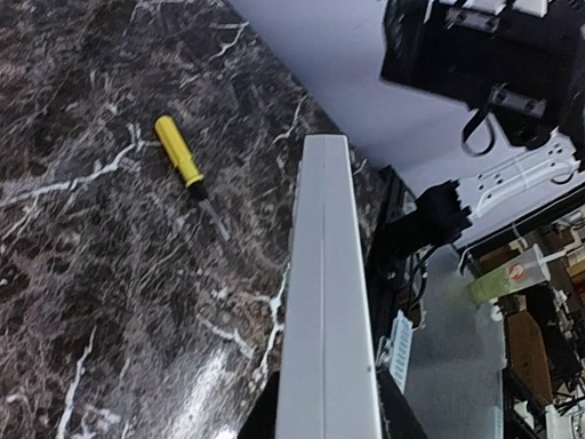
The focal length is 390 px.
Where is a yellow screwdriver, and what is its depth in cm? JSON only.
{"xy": [166, 128], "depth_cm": 39.0}
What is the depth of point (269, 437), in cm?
6.2
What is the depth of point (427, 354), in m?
0.57
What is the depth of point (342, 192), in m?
0.14
